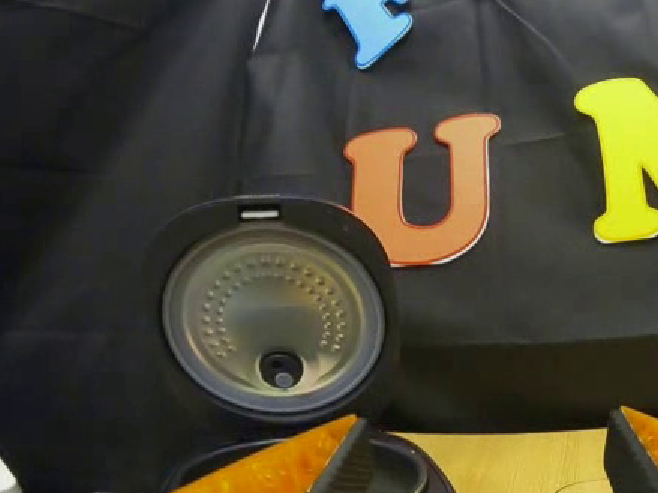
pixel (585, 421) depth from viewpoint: 0.648 metres
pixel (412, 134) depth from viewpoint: 0.873 metres
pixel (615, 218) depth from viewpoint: 0.619 metres
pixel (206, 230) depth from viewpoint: 0.382 metres
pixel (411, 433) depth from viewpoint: 0.818 metres
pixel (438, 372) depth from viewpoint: 0.784 metres
